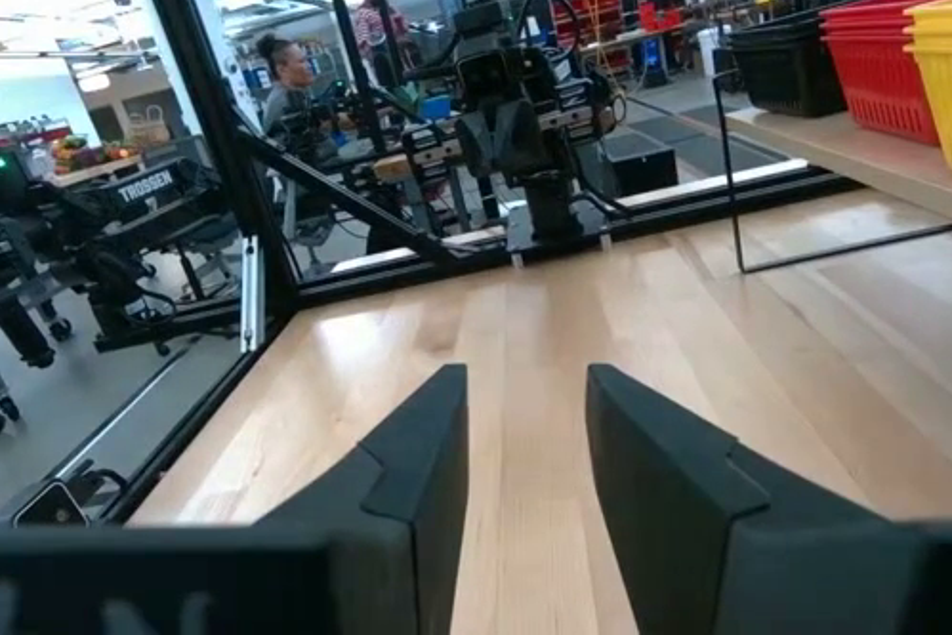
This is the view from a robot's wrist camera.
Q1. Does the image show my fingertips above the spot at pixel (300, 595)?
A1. Yes.

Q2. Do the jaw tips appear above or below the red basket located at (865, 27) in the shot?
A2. Below.

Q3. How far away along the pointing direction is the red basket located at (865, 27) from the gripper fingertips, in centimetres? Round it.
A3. Approximately 25 cm.

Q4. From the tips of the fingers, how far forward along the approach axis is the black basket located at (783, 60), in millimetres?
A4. Approximately 377 mm.

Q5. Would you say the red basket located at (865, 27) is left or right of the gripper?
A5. Right.

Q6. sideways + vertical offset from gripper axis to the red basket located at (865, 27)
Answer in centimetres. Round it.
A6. Right: 19 cm; up: 7 cm.

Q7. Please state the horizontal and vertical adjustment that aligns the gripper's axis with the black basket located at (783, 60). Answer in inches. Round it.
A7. Right: 8 in; up: 2 in.

